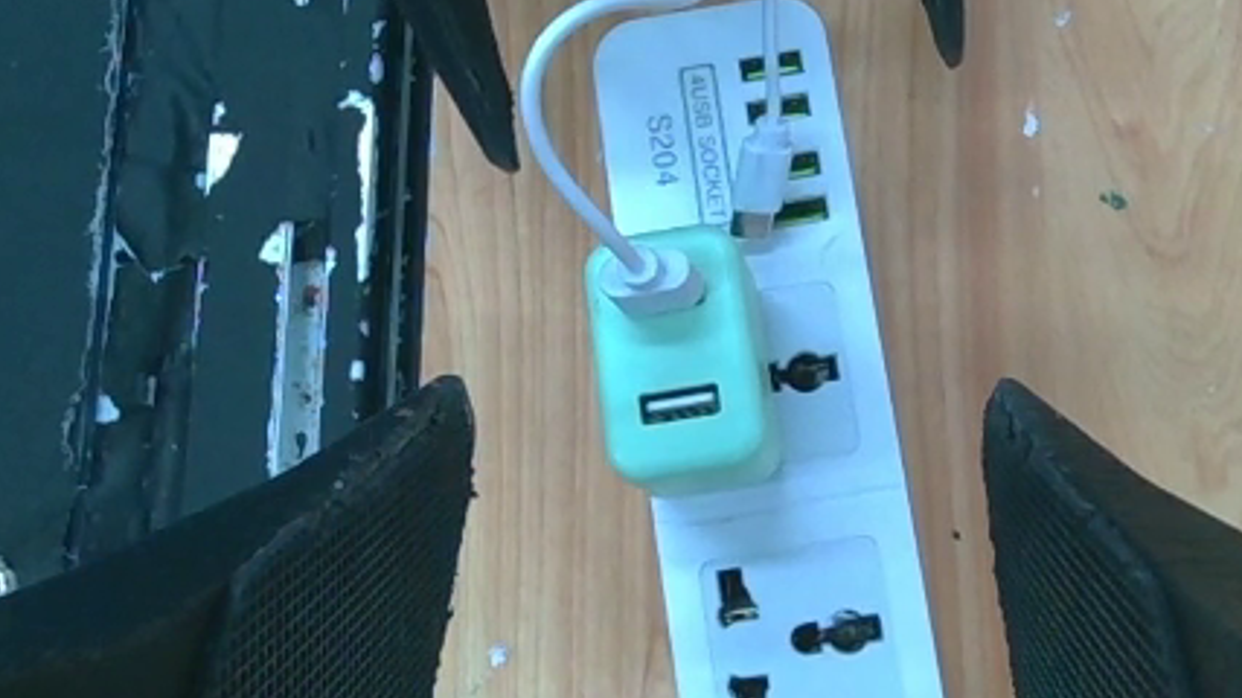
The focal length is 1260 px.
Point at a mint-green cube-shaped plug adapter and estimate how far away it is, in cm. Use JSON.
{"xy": [687, 408], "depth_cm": 19.6}
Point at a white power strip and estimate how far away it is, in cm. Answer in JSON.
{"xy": [789, 554], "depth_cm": 23.5}
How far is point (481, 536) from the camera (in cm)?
26.9
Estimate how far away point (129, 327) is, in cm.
28.1
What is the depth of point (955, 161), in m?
0.281
